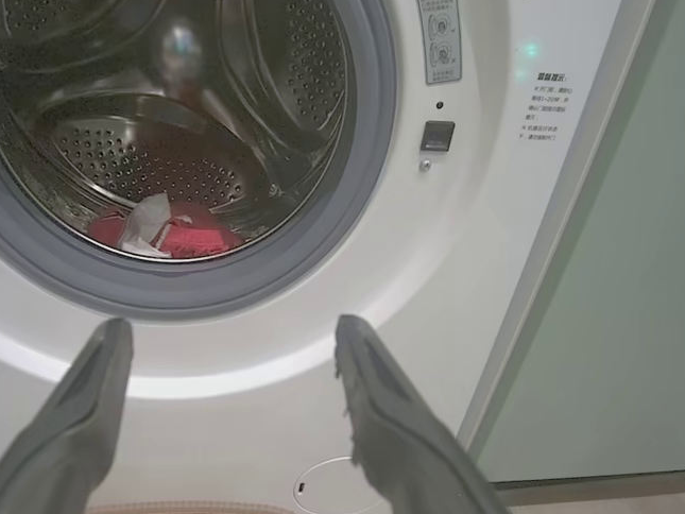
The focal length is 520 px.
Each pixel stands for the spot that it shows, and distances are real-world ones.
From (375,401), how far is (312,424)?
45.3cm

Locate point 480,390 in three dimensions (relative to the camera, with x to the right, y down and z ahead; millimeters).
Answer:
(138, 136, 563)

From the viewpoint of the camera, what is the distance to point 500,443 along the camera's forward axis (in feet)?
1.96

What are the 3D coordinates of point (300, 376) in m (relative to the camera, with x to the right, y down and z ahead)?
(-0.039, 0.109, 0.479)

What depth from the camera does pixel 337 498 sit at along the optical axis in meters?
0.59

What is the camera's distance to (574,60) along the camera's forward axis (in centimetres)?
37.6

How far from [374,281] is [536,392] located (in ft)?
0.76

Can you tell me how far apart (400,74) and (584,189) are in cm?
18.2

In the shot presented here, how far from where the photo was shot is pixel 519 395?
560mm

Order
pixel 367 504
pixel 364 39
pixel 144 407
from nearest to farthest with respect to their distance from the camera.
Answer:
pixel 364 39, pixel 144 407, pixel 367 504

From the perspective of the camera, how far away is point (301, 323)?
46.8 centimetres

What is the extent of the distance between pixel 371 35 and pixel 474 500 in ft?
1.09

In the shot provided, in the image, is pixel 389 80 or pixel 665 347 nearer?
pixel 389 80

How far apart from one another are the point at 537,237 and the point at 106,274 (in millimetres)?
368

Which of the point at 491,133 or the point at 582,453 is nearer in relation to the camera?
the point at 491,133

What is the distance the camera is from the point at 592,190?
44.9cm

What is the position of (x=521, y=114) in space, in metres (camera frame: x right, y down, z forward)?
(0.121, -0.099, 0.388)

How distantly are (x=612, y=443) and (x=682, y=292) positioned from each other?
211 mm

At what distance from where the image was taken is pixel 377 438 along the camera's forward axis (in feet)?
0.28

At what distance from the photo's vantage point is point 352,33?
1.144ft

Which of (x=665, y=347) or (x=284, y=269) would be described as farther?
(x=665, y=347)

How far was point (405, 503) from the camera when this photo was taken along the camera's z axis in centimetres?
7.7

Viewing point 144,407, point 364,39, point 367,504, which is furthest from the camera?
point 367,504
